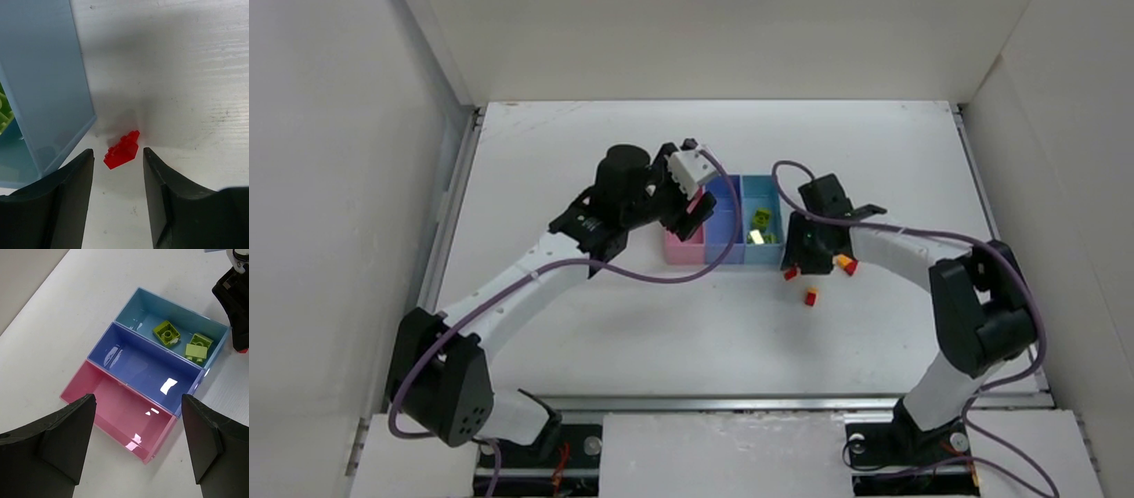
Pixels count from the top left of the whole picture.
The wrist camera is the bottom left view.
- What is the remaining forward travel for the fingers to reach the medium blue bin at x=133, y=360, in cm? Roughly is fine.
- 18 centimeters
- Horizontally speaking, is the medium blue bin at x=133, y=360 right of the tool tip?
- no
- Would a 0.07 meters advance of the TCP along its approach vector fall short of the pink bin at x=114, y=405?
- yes
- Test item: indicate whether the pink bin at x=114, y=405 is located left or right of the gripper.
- left
